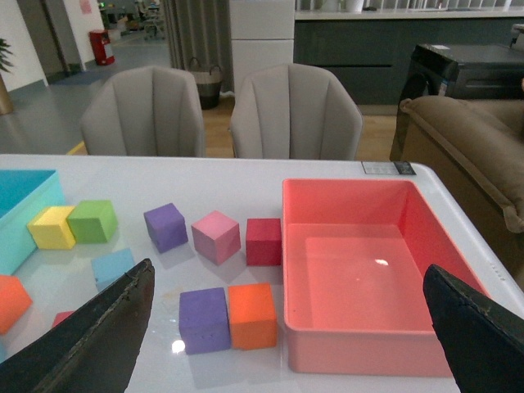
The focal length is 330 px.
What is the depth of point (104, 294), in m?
0.081
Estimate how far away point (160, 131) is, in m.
1.211
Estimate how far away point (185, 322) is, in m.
0.409
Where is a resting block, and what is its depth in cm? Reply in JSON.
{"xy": [217, 232], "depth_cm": 55.8}
